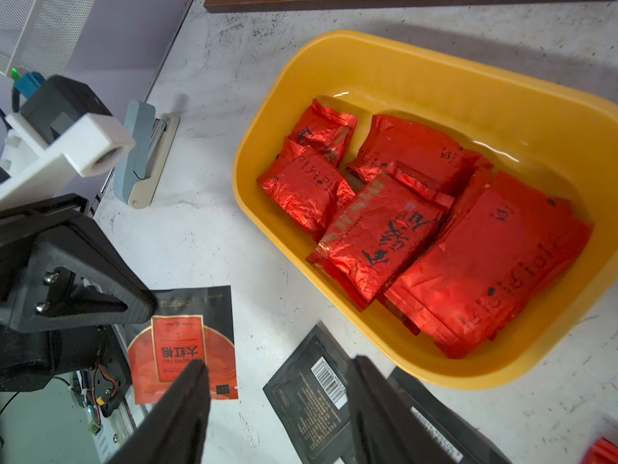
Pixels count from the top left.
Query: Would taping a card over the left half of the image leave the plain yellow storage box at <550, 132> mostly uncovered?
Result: yes
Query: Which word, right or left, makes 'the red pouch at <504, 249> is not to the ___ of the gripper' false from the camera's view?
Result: right
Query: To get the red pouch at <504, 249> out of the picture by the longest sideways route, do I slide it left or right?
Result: left
